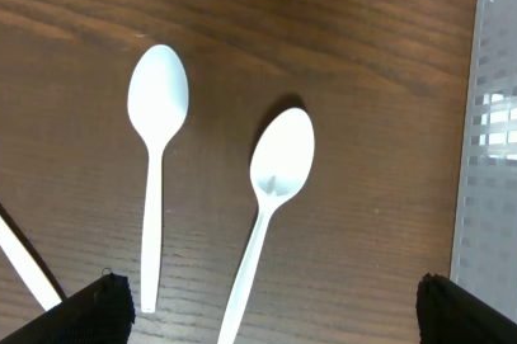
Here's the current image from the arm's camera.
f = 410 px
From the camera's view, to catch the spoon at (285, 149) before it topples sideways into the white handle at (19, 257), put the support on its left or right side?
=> left
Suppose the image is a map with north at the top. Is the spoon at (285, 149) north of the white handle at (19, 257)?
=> yes
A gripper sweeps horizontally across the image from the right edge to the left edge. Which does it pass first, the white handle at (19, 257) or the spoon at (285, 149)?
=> the spoon
